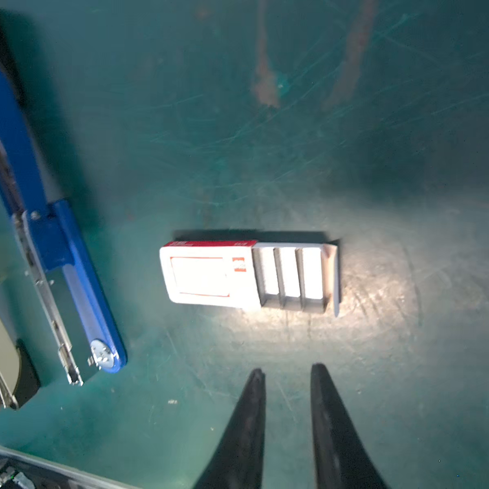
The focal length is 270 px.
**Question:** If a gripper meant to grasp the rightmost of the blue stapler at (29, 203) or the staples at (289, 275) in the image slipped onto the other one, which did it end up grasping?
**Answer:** the blue stapler

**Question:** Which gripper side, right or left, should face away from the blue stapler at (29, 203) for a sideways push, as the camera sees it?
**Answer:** right

